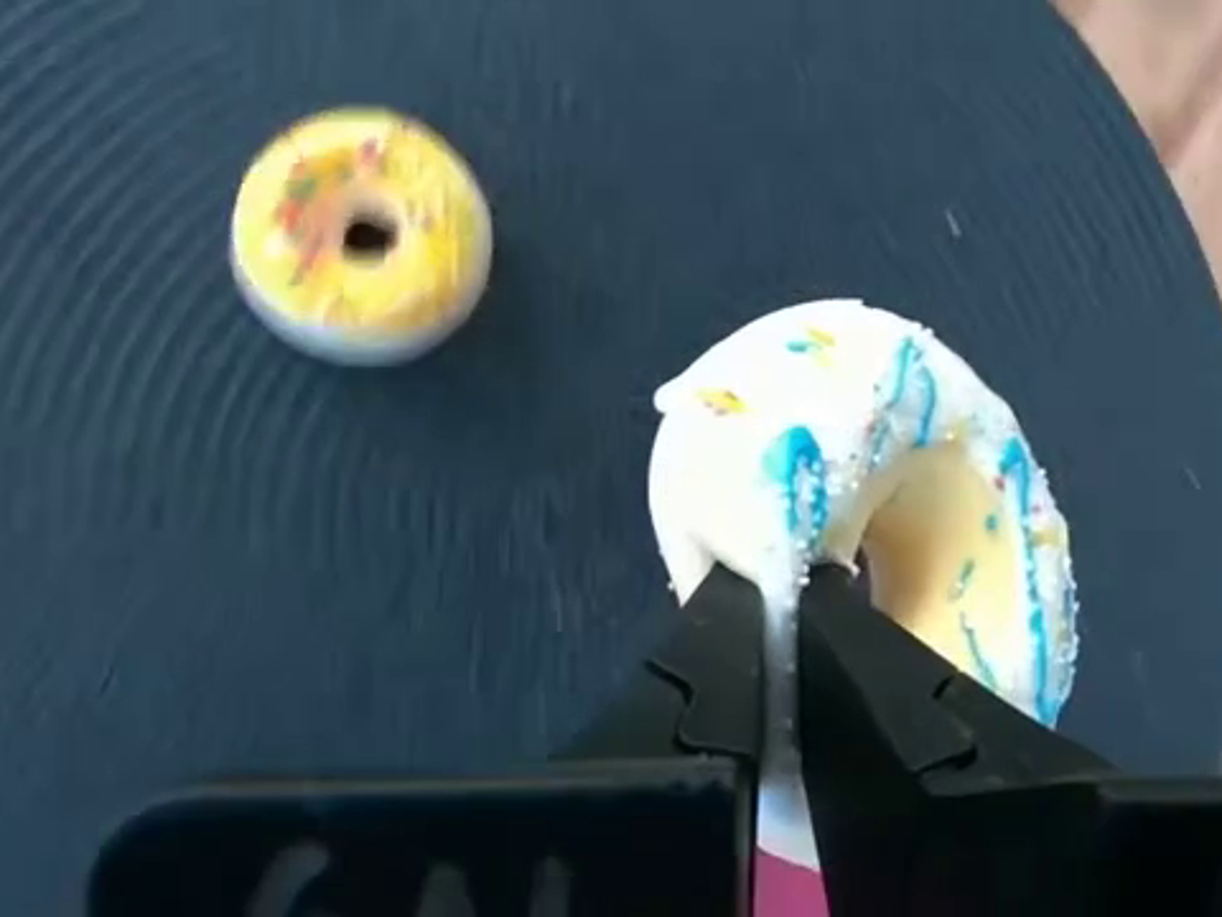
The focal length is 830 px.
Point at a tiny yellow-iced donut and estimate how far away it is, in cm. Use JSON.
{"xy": [362, 212], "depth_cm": 17.0}
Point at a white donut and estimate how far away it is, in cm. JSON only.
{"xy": [838, 444], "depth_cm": 10.5}
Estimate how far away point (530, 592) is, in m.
0.186
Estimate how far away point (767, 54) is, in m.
0.203
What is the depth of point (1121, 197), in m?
0.224
